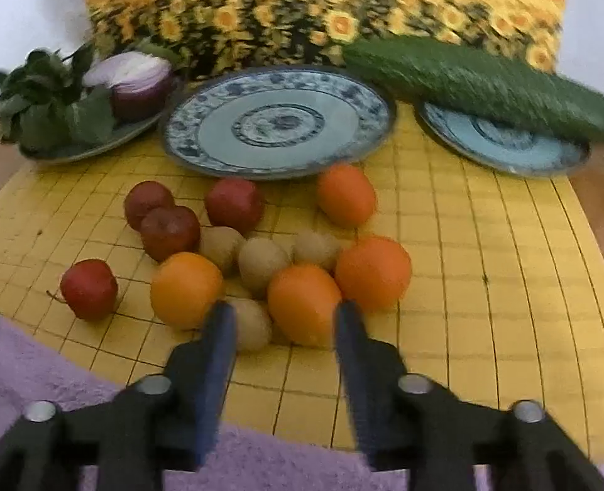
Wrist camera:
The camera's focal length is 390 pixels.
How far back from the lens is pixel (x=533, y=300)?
Around 0.173 m
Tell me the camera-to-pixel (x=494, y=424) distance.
Around 0.069 m
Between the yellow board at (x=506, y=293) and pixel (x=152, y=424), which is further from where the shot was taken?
The yellow board at (x=506, y=293)
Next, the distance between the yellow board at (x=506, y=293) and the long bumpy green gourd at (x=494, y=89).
Around 0.148 m
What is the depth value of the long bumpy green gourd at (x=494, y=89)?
Around 0.234 m
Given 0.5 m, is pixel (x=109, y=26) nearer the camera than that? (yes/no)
Yes
